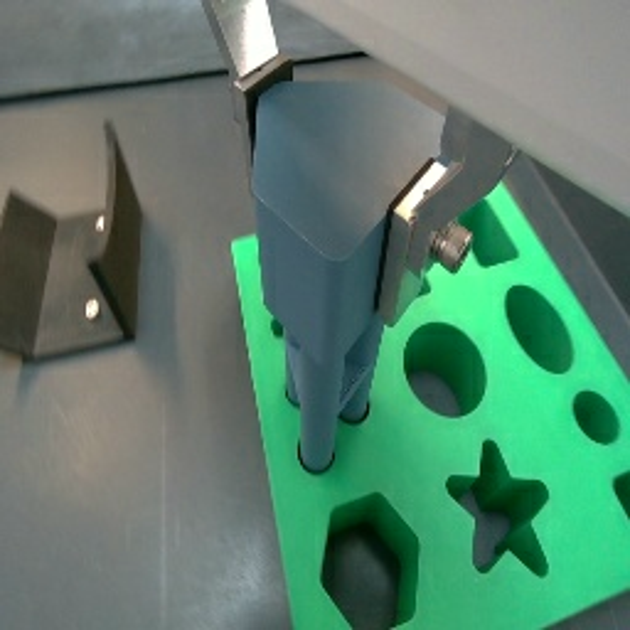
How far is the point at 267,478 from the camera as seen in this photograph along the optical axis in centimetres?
26.4

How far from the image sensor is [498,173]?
0.096 m

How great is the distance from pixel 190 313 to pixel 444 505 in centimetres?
22.3

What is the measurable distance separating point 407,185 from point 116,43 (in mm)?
472

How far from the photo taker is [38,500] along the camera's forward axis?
0.256 meters

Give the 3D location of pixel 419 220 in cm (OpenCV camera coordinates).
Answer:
(3.3, -2.1, 11.5)

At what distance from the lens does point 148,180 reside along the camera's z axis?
0.398m

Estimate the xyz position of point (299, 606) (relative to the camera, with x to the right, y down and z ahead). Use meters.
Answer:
(-0.004, 0.107, 0.186)

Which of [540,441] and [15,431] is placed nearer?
[540,441]

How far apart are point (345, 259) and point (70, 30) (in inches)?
19.48

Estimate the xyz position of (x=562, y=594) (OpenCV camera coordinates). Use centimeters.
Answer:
(12.7, 10.5, 19.0)

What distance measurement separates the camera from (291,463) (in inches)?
8.56

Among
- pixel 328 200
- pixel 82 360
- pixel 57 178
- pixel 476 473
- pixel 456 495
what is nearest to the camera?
pixel 328 200

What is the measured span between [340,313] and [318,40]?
45.4cm

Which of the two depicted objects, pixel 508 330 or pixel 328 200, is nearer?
pixel 328 200

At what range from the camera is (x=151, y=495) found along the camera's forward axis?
25.8 centimetres

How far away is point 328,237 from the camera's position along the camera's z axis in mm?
114

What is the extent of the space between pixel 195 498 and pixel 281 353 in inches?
3.74

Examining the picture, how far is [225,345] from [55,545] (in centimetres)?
14.8

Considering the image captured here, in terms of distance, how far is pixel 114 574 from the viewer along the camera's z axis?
237mm

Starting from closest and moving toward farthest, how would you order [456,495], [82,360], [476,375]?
[456,495], [476,375], [82,360]

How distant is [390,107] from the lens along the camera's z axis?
14.1 centimetres
